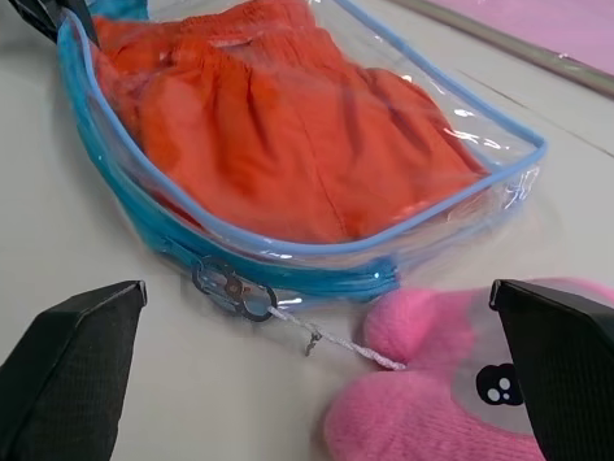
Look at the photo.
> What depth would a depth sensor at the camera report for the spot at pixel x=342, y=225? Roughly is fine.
211 mm
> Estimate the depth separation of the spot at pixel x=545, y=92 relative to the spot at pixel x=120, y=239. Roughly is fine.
185 mm
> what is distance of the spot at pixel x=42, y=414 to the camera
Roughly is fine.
57 mm
